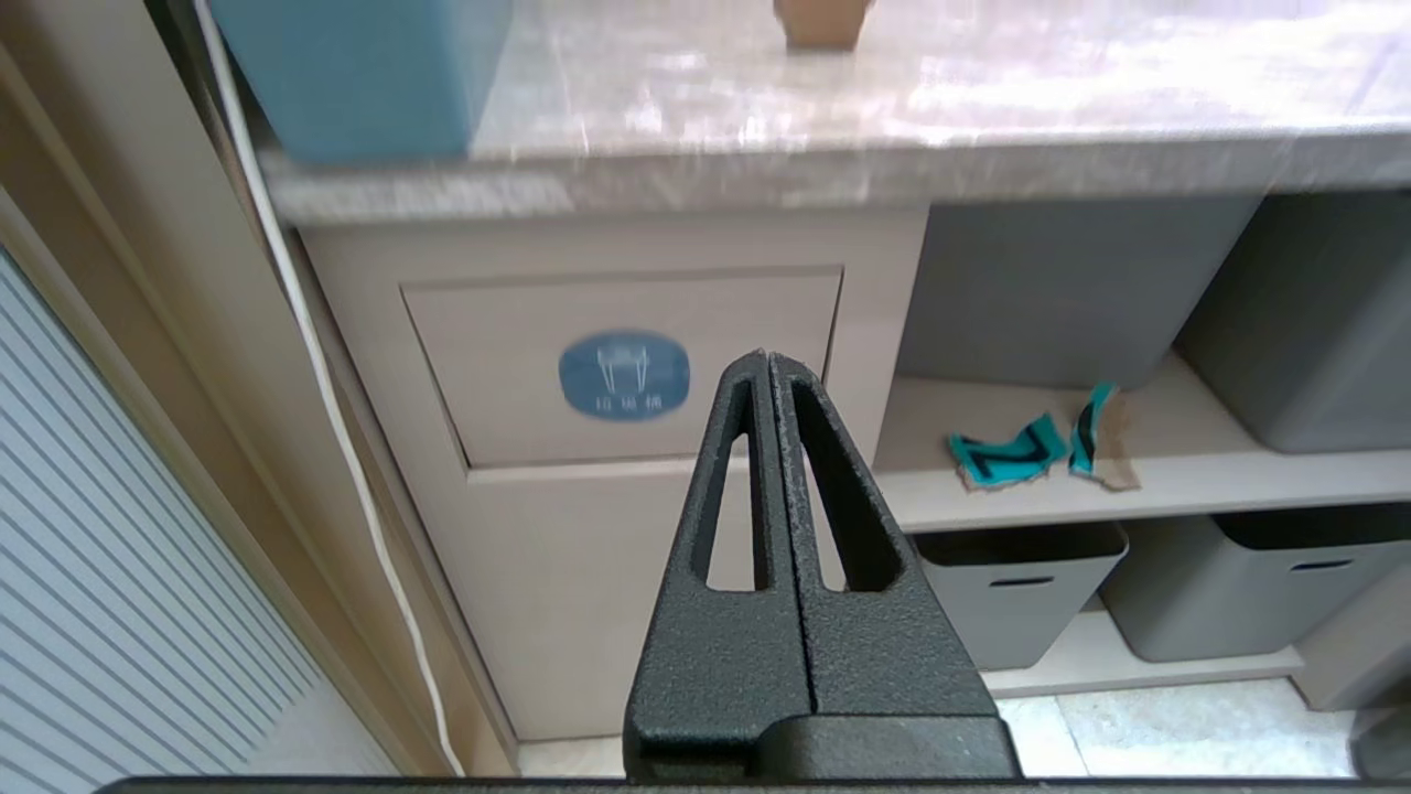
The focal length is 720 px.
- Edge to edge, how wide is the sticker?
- Looks like 100 millimeters.
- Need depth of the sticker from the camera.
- I'd say 550 millimeters.
